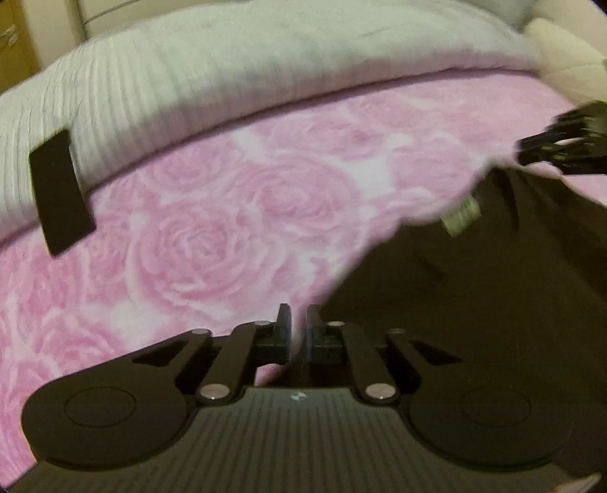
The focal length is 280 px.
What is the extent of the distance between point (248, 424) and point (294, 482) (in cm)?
1.9

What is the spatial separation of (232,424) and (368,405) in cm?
3.2

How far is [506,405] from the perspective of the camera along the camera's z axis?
0.166ft

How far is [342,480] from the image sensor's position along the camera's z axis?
0.04 meters

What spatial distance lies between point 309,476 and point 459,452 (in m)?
0.03

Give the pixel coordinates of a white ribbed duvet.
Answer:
[170,87]

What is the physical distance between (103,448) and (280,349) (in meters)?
0.07

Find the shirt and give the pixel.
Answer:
[474,303]

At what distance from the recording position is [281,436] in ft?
0.17

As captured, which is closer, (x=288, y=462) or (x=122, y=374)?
(x=288, y=462)

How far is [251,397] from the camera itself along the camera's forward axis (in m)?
0.06

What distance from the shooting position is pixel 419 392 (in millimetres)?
63

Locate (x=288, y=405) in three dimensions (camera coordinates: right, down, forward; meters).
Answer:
(-0.003, 0.037, 0.061)

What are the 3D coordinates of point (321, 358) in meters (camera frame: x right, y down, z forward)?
(0.007, 0.040, 0.102)

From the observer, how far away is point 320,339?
105 mm

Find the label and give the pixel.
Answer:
(460, 216)

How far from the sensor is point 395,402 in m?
0.06

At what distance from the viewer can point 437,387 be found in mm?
64
